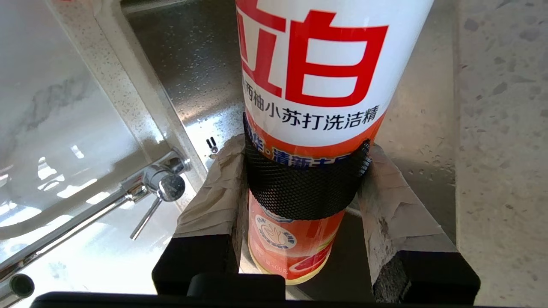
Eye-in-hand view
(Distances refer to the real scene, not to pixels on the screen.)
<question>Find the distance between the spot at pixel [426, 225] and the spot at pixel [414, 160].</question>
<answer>37.4 centimetres</answer>
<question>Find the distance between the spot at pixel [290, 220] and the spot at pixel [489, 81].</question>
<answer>10.2 centimetres</answer>
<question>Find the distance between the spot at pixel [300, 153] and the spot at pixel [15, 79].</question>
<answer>48.1 centimetres</answer>
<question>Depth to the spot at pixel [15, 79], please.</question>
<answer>38.2 centimetres</answer>
